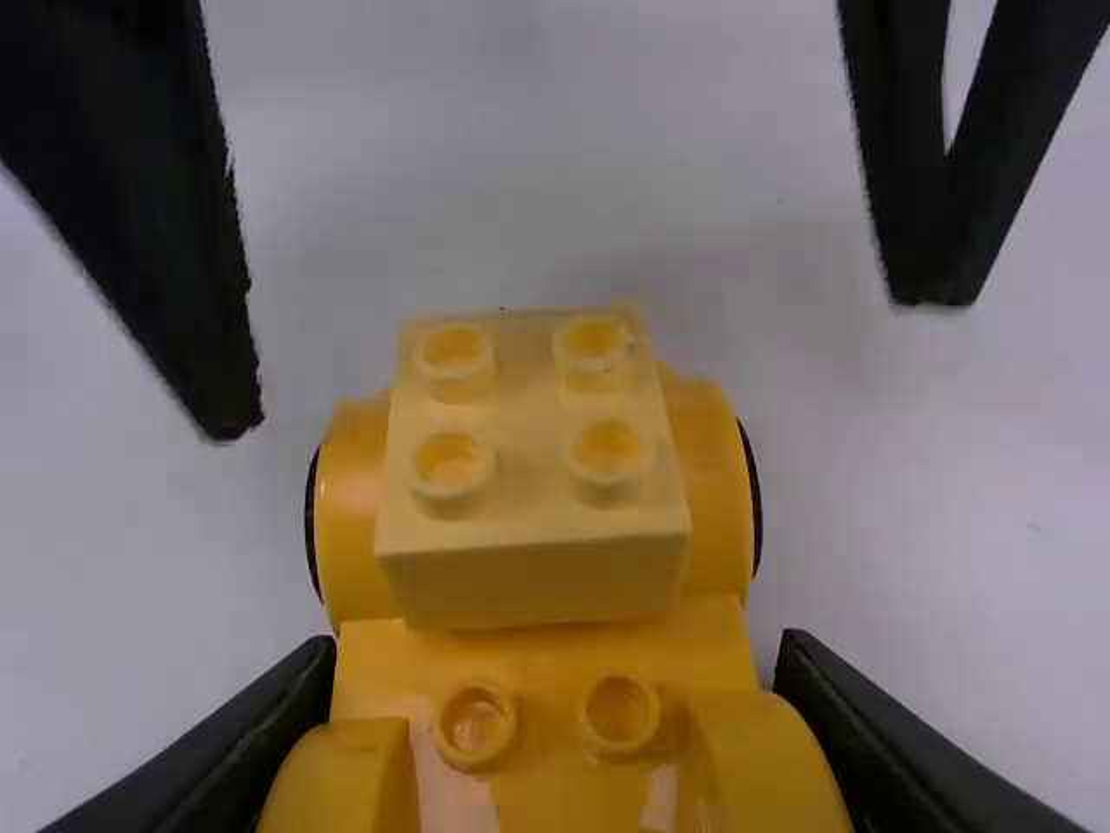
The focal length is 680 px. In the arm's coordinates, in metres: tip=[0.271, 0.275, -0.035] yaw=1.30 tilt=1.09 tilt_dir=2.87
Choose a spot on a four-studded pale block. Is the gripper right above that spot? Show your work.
Four-studded pale block: at (533, 471)
Where the gripper would land: (562, 674)
Offset right in the image ~ -0.003 m
Offset up in the image ~ 0.013 m
Image right, in the arm's axes = (cos(yaw), sin(yaw)) = (cos(1.30), sin(1.30)) = (0.267, 0.964)
Image up, in the arm's axes = (-sin(yaw), cos(yaw)) = (-0.964, 0.267)
Move = offset right * image right + offset up * image up = -0.003 * (0.267, 0.964) + 0.013 * (-0.964, 0.267) = (-0.013, 0.001) m
Target = tip + move = (0.271, 0.275) + (-0.013, 0.001) = (0.258, 0.276) m
Distance to move = sqrt((-0.013)**2 + 0.001**2) = 0.013 m
Lined up (within 0.02 m)? 0.013 < 0.02, so yes
